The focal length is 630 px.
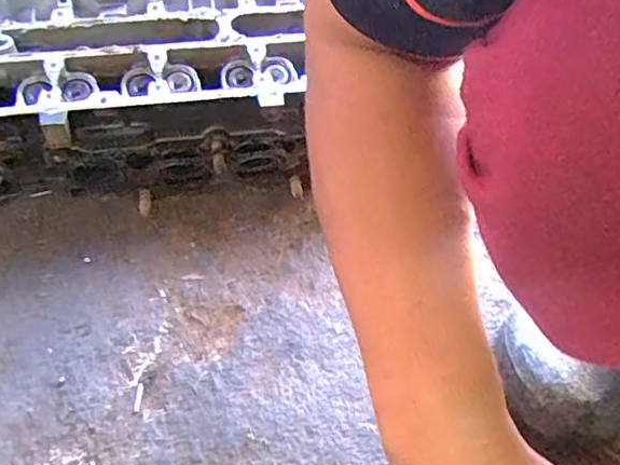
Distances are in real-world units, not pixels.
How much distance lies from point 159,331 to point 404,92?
0.995ft

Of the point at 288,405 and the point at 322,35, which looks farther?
the point at 288,405

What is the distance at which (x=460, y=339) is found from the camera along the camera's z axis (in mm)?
307

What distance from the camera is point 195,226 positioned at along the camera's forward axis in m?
0.574

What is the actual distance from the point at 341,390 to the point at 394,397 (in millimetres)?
176

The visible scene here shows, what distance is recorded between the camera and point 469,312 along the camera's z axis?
30.9 centimetres

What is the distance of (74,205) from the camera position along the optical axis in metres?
0.576

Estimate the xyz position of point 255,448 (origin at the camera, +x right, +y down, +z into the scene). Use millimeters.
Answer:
(-39, 153, 452)

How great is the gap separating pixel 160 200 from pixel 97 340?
144mm

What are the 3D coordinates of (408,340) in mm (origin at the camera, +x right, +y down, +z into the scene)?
(48, 52, 310)

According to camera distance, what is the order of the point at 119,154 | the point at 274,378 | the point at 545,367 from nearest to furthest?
the point at 545,367 < the point at 274,378 < the point at 119,154

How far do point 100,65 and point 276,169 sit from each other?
0.597 feet

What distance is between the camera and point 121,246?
55.4cm

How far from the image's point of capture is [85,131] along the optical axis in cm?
53.2

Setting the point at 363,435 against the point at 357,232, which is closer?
the point at 357,232

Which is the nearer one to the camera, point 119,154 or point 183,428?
point 183,428

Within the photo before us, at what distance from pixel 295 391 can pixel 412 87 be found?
0.873 feet

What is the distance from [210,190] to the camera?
583mm

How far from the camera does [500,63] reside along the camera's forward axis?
0.236 m

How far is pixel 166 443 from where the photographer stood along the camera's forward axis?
0.450 meters

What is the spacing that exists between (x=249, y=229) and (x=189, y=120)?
0.113 meters

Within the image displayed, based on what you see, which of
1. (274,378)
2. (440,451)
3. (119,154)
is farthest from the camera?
(119,154)

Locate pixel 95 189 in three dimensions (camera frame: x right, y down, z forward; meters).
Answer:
(-0.195, -0.039, 0.564)
